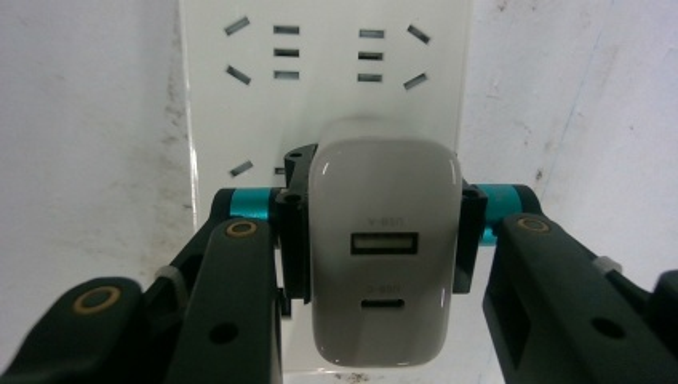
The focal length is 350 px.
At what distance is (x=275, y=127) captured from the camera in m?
0.108

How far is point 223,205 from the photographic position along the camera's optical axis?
9.0cm

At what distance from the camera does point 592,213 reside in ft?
0.503

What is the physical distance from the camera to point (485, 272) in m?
0.155

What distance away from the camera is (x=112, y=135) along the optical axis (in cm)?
13.3

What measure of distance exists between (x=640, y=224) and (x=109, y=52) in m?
0.232

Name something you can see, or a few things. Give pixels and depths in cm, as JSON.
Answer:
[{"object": "power strip", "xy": [320, 72], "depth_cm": 10.5}, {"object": "white charger", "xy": [381, 264], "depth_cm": 8.3}]

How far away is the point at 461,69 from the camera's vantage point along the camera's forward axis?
0.107m

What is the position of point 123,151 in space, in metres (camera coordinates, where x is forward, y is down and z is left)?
(0.135, -0.016, 0.084)

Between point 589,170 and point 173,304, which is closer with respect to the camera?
point 173,304

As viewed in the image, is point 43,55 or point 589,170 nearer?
point 43,55

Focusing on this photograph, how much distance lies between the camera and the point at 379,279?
0.274ft

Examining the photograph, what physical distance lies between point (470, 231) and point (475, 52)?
82 mm

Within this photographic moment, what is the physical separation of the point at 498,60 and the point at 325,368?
135 millimetres

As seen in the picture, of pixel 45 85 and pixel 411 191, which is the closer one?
pixel 411 191

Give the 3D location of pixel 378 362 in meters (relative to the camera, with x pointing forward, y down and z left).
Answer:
(0.090, 0.044, -0.010)

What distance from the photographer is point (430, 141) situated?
0.254 ft
